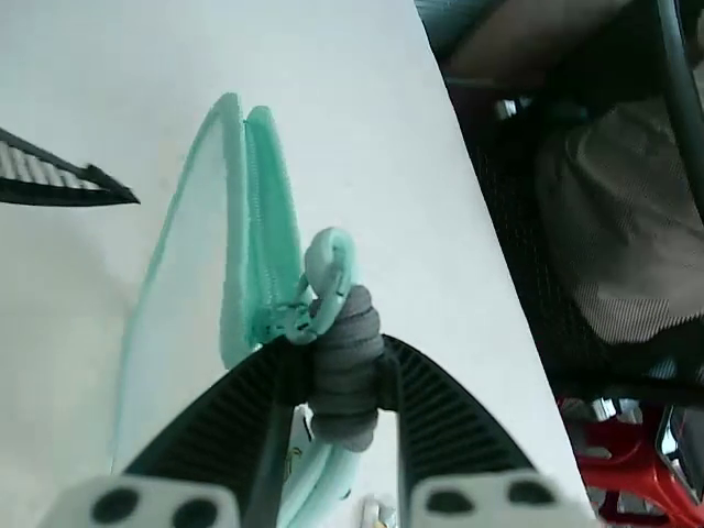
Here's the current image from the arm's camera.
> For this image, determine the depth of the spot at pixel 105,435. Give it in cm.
30.8
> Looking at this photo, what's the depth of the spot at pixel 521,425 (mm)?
524
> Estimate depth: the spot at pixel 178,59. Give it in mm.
391
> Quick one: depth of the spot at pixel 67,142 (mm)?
329
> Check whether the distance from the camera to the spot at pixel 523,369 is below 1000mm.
Yes
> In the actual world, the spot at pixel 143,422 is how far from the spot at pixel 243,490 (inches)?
10.7
